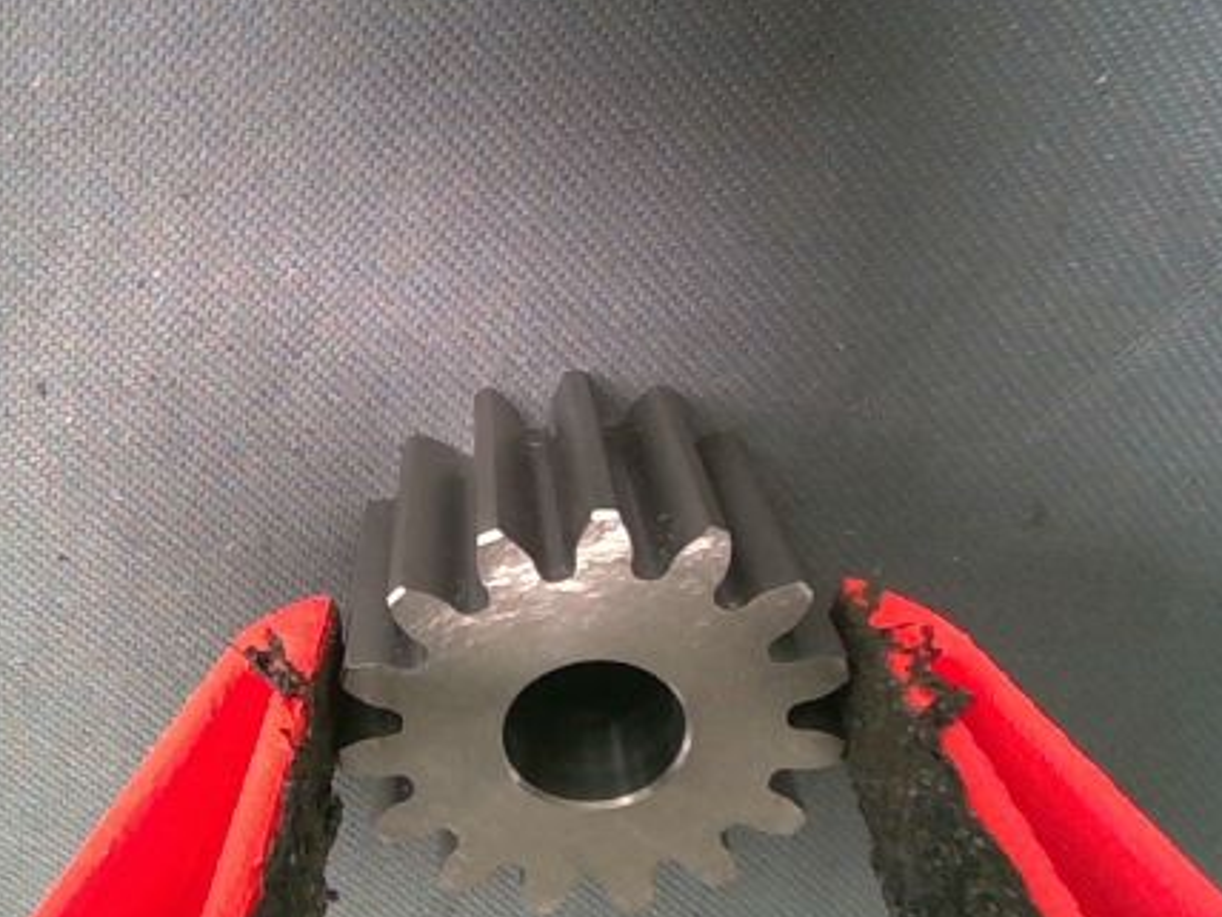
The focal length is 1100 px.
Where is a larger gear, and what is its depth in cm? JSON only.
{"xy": [578, 595], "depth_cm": 8.0}
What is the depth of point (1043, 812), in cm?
6.7
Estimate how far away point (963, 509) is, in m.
0.113
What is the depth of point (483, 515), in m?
0.083
